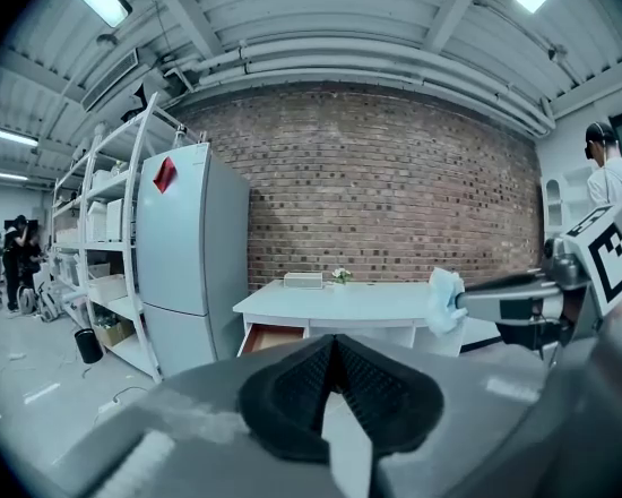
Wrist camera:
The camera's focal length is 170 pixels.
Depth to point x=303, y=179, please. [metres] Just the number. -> 1.229
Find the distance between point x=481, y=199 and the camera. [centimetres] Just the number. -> 106.3
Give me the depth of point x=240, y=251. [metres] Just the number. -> 1.135
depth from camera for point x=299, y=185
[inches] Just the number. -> 48.6
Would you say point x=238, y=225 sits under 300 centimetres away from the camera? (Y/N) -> Y
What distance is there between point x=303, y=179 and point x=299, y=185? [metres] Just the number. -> 0.055
